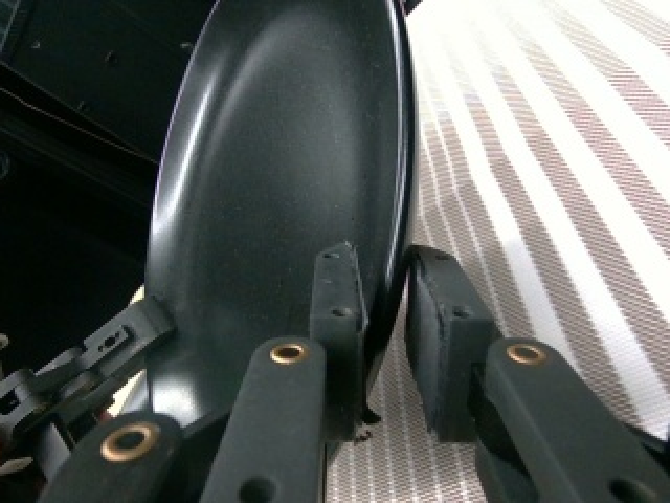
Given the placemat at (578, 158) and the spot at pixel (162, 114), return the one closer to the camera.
placemat at (578, 158)

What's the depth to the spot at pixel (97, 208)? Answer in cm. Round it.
170

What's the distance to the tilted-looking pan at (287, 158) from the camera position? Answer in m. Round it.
0.20

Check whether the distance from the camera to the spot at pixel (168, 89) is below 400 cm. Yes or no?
Yes.

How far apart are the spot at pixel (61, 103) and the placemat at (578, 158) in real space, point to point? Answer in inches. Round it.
69

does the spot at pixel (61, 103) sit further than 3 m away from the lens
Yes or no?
No.

